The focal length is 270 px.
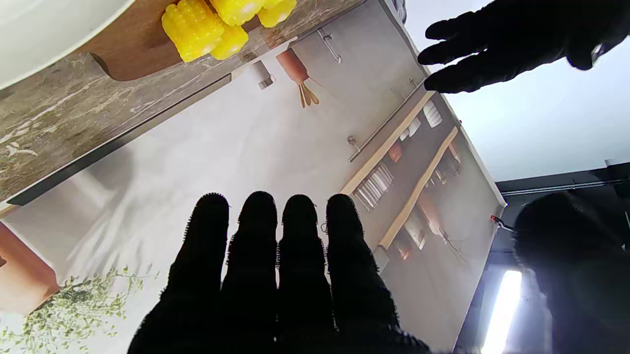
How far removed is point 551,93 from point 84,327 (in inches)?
65.52

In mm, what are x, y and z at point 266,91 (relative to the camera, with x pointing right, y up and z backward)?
(-111, 235, -750)

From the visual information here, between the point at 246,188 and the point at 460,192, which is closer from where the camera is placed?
the point at 246,188

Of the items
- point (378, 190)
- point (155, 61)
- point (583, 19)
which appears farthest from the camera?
point (378, 190)

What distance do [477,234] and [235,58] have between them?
130.9 cm

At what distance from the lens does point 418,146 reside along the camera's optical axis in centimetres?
110.2

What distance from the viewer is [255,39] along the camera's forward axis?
0.491 m

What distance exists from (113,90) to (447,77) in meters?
0.366

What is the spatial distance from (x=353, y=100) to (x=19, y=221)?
88.1 centimetres

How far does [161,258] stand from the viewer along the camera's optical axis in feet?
1.823

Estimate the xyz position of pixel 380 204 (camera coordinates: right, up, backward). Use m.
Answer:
(0.258, -0.100, -0.928)

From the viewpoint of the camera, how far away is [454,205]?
3.904 ft

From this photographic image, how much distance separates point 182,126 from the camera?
2.022ft

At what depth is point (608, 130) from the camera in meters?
1.119

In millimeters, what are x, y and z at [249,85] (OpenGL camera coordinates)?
(-153, 244, -724)

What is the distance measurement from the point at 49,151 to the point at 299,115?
0.571m

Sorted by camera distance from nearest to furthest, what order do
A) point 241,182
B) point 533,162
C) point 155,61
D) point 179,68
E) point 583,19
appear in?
point 583,19
point 155,61
point 179,68
point 241,182
point 533,162

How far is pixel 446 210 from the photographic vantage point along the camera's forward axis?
3.756ft

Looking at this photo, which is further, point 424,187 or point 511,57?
point 424,187

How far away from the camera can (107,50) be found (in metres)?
0.218

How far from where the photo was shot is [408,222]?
995 millimetres

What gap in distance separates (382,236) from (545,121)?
99.1 centimetres

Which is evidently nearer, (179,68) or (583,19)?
(583,19)
